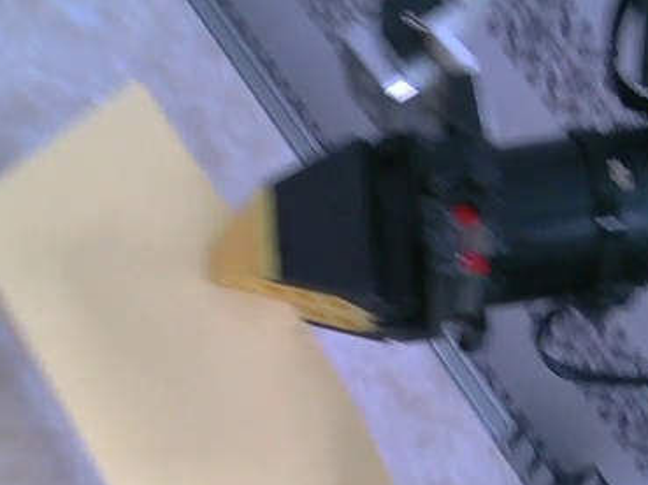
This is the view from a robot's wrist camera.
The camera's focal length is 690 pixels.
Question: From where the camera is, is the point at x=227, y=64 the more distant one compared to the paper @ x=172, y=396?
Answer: yes

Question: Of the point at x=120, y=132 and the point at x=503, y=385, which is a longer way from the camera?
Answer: the point at x=503, y=385

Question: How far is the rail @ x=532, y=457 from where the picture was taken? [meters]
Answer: 0.65 m

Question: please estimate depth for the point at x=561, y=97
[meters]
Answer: 0.63 m

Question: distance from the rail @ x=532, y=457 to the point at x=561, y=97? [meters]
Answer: 0.33 m

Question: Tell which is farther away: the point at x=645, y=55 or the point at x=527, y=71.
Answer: the point at x=527, y=71

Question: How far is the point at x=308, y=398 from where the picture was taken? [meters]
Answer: 0.25 m

